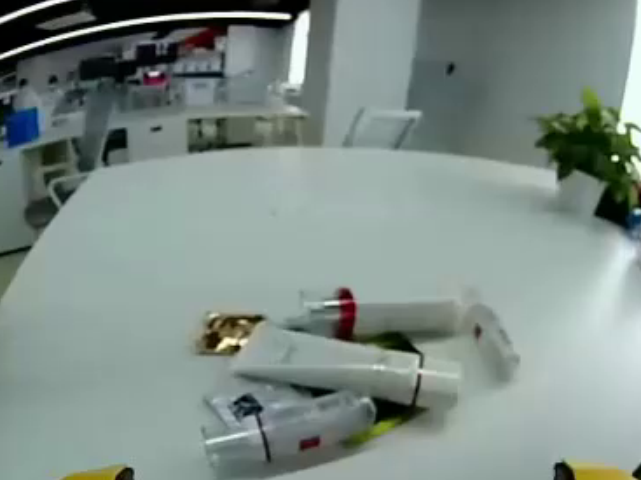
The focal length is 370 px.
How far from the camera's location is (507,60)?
251.9 cm

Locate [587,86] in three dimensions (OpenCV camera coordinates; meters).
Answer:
(1.845, -1.216, 1.970)

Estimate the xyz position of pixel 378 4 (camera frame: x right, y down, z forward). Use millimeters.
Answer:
(420, -1896, 2470)

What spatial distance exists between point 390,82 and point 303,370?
3022 mm

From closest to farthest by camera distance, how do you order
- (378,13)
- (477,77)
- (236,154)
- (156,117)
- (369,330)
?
1. (369,330)
2. (236,154)
3. (156,117)
4. (378,13)
5. (477,77)

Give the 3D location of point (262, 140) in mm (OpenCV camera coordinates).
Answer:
(-763, -1351, 4804)

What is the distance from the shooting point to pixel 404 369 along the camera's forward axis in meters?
0.274

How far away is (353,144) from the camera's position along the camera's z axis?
1.351 metres

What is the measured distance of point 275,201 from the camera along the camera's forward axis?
714 mm

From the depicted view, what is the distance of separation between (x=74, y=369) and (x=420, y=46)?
3.895 metres

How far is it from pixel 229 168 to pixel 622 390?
941 millimetres

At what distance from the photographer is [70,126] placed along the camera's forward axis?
2.356 m

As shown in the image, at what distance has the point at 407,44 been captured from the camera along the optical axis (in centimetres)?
273.1

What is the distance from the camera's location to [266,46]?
5119mm

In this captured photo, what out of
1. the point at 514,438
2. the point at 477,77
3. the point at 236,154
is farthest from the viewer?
the point at 477,77

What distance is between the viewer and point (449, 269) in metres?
0.509

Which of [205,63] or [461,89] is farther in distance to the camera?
[205,63]

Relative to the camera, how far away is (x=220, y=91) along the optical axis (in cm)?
288.8

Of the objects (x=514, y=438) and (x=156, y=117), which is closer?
(x=514, y=438)

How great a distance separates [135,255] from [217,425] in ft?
1.088

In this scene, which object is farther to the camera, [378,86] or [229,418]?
[378,86]

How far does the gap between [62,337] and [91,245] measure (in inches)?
9.51

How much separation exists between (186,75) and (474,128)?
4052 millimetres
